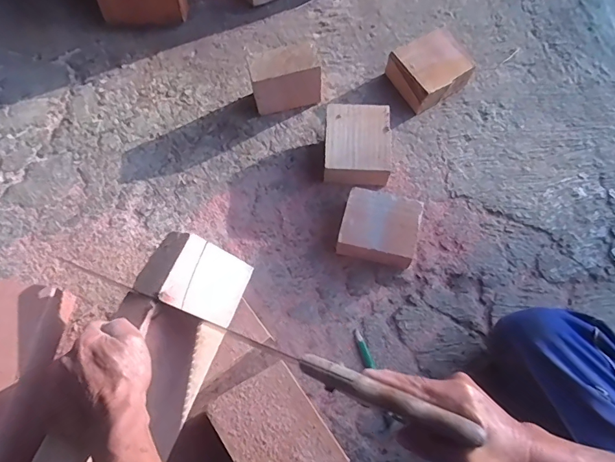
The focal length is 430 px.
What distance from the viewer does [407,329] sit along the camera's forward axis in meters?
0.67

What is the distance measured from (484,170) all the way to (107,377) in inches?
25.64

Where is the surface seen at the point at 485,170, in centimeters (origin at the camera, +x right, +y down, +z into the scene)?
(31.4, -10.5, 74.9)

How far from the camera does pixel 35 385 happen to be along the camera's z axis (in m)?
0.54

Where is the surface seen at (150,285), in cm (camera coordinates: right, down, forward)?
(-18.4, 6.4, 50.8)

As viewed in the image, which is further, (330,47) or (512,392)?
(330,47)

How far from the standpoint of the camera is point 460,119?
78.7 cm

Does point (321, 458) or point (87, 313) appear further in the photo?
point (87, 313)

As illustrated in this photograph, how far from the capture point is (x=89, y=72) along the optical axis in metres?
0.84

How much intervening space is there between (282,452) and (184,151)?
520 mm

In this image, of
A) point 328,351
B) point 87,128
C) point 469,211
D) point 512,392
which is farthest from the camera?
point 87,128

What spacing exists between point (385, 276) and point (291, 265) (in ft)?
0.51

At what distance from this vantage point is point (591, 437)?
0.45 metres

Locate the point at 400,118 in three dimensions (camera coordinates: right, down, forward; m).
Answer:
(0.171, -0.206, 0.783)

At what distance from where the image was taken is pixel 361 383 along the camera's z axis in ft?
1.26

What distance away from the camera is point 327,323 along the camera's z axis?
67.1 cm

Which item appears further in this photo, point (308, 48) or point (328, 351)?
point (308, 48)

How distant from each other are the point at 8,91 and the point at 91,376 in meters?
0.67

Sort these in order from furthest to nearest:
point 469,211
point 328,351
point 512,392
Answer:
point 469,211, point 328,351, point 512,392

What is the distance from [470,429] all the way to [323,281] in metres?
0.37

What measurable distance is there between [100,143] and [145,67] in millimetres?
176

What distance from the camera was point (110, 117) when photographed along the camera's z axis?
2.636 feet

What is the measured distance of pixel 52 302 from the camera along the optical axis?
0.57 meters
